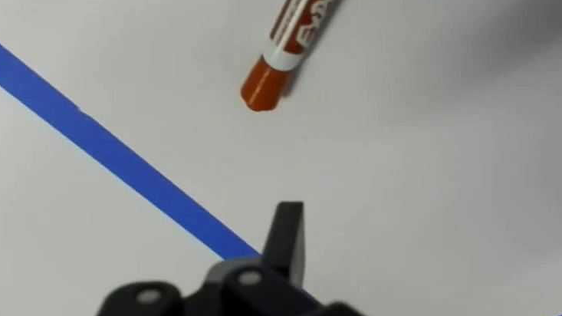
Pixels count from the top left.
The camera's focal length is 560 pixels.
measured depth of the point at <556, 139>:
26 cm
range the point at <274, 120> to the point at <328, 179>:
4 cm
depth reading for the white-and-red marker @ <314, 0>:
23 cm
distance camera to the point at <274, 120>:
29 cm
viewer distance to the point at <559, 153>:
26 cm
